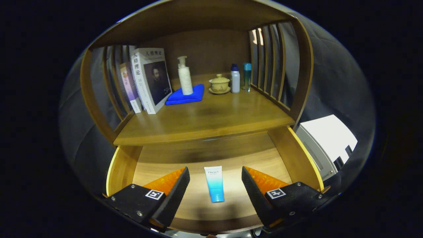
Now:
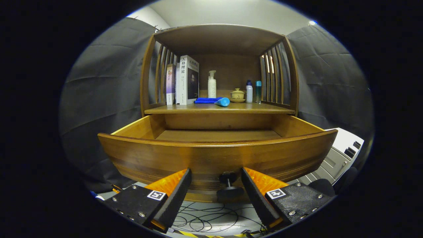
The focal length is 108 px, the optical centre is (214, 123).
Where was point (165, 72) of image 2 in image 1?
[119, 76]
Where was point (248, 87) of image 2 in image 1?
[234, 73]
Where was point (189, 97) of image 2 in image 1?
[156, 102]
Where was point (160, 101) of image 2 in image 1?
[125, 113]
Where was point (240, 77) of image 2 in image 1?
[223, 56]
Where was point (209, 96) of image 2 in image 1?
[183, 89]
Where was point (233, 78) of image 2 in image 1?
[212, 59]
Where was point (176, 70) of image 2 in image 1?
[132, 69]
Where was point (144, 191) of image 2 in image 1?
on the gripper
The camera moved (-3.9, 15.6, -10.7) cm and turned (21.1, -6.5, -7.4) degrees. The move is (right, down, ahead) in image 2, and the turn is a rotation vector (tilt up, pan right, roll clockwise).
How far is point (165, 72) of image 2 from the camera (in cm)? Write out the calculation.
In image 1: (119, 76)
Lens distortion: too large to triangulate
Depth ≈ 42.1 cm
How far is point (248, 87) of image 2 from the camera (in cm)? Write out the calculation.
In image 1: (234, 73)
Lens distortion: too large to triangulate
Depth ≈ 49.9 cm
